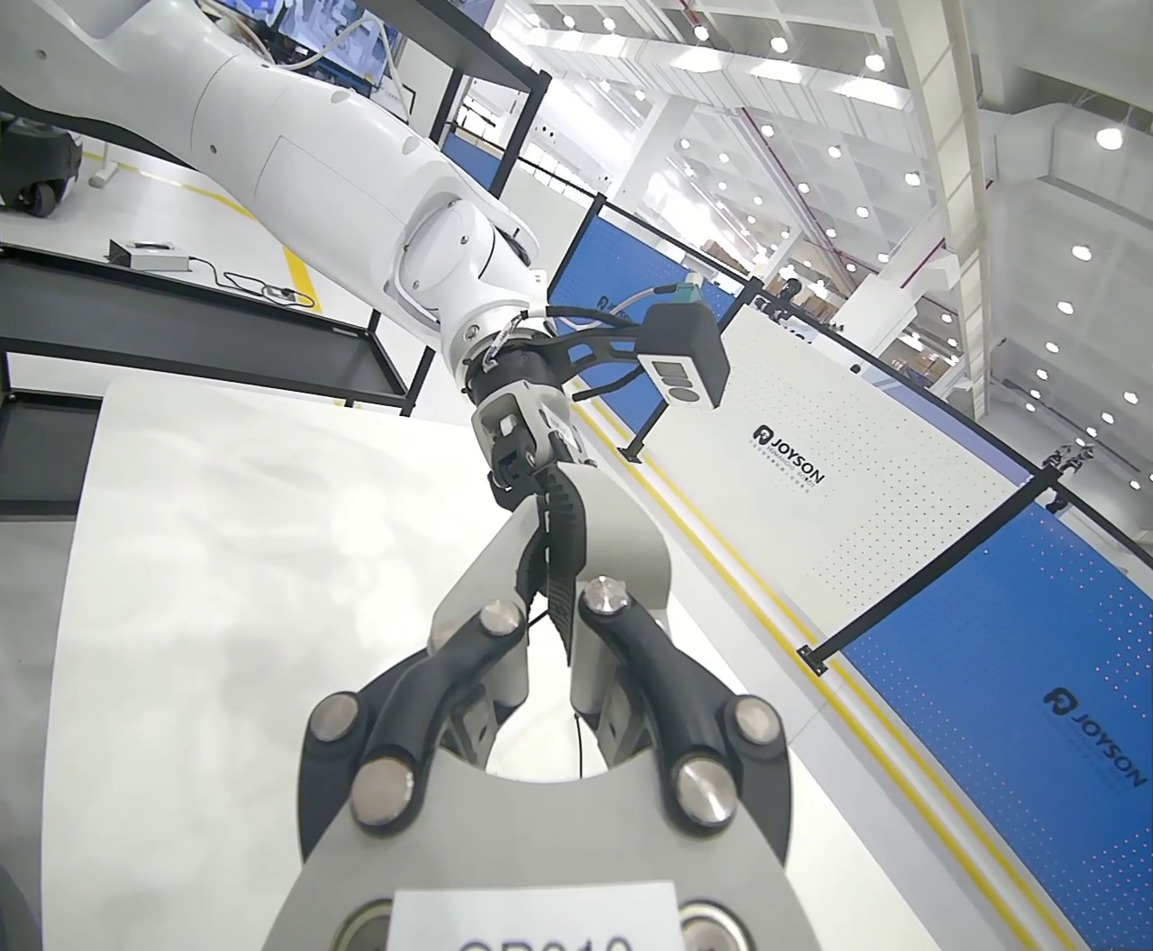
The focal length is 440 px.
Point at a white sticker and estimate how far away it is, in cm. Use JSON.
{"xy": [638, 916], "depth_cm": 4.7}
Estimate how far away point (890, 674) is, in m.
1.531
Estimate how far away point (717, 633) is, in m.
1.672
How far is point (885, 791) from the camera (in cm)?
148.1
